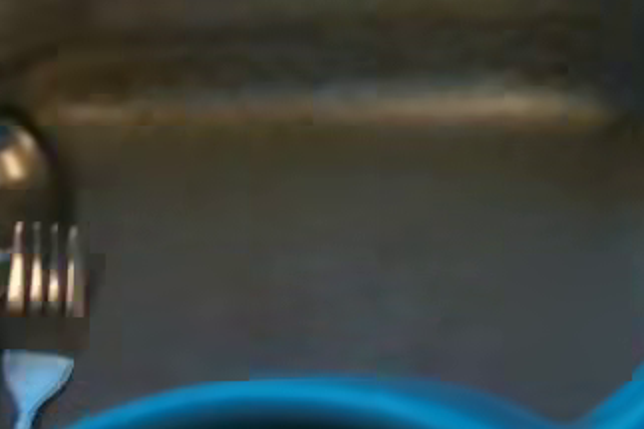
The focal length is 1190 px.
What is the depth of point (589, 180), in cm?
41.4
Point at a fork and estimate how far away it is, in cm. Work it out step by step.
Position in the image: (46, 294)
Opposite edges: (42, 224), (42, 408)
Size in the image = 408 - 224 = 184 px
Physical size ≈ 6.1 cm
Distance = focal length * physical size / size in the image = 1190 * 6.1 / 184 = 39.5 cm
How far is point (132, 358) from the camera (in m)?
0.400
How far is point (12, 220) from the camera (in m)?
0.410
